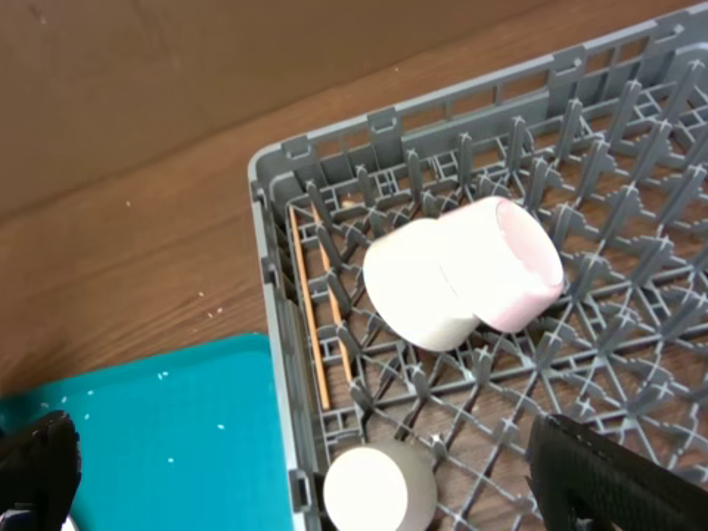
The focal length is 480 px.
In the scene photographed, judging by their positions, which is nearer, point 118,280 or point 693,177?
point 693,177

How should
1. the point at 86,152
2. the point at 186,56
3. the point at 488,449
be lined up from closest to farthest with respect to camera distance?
the point at 488,449
the point at 186,56
the point at 86,152

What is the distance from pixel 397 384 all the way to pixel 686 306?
0.796ft

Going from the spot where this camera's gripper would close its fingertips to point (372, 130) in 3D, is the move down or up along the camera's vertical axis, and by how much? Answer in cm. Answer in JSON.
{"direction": "up", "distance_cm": 17.8}

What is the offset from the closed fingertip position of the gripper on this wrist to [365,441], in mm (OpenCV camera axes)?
(19, 127, 348)

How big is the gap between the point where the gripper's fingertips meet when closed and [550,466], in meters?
0.05

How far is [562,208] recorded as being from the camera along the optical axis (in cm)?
46.6

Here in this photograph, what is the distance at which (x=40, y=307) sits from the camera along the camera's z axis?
0.61 m

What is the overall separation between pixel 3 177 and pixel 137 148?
19.9 centimetres

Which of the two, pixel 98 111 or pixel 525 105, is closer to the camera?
pixel 525 105

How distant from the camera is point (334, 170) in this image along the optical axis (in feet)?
1.81

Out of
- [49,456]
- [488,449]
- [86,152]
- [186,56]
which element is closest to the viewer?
[49,456]

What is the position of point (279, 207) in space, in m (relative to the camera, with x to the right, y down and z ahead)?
(-0.088, -0.068, 0.557)

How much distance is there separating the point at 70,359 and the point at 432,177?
49.2 cm

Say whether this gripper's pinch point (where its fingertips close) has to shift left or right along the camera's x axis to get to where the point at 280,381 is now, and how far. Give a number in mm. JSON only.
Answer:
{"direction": "left", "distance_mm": 50}

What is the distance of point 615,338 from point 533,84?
0.27 metres

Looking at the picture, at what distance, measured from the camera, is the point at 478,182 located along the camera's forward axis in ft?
1.72

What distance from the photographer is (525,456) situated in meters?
0.42

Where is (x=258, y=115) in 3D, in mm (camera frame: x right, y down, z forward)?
(-139, -217, 682)

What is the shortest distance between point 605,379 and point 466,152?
10.11 inches

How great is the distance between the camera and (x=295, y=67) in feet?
2.08

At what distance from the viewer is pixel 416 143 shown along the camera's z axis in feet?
1.77

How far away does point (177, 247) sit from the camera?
0.61m

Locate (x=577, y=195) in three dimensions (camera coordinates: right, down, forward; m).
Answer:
(0.227, -0.072, 0.513)

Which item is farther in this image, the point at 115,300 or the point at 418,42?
the point at 418,42

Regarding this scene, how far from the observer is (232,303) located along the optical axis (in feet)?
1.81

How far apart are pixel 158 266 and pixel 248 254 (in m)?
0.13
